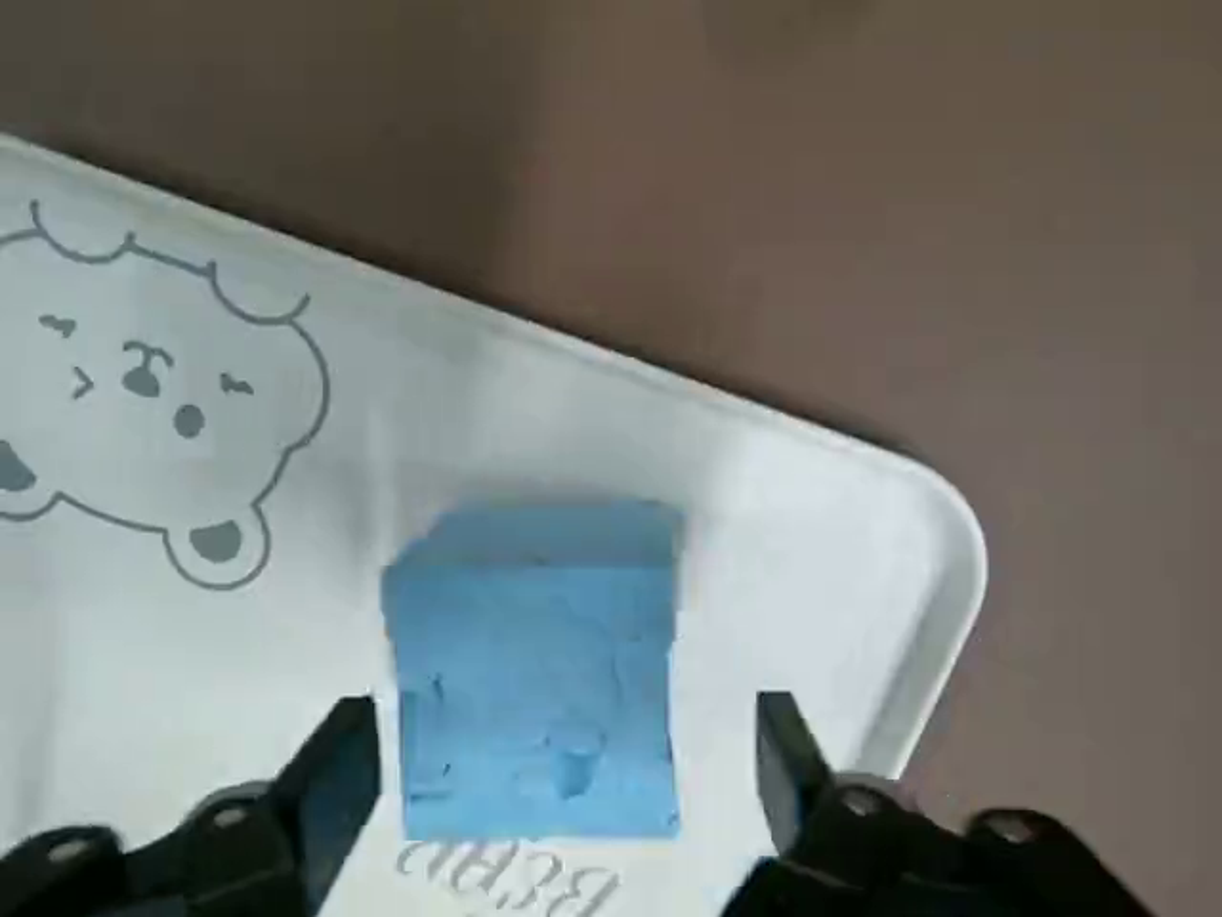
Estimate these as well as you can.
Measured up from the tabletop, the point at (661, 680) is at 5.7cm.
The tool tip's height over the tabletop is 5.1cm.
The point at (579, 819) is 5.8cm above the tabletop.
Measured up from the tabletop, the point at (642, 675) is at 5.7cm.
